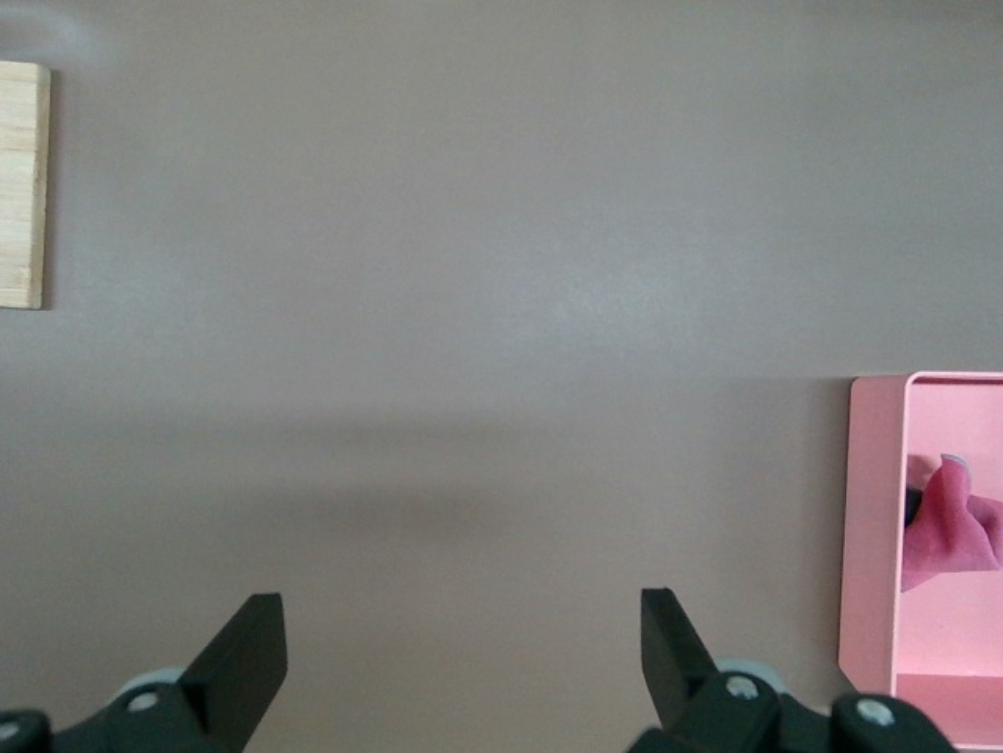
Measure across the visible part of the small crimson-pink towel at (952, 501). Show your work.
Physical size ~ 10.1 cm
Endpoints: (952, 455), (952, 571)
Apparent size = 571 - 455 = 116 px
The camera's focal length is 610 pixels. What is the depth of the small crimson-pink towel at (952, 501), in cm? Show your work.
Depth = focal length * physical size / apparent size = 610 * 10.1 / 116 = 53.1 cm
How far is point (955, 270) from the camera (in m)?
0.59
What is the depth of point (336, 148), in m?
0.59
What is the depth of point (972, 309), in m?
0.59
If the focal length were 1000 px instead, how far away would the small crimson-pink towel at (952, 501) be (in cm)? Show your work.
Depth = focal length * physical size / apparent size = 1000 * 10.1 / 116 = 87.1 cm
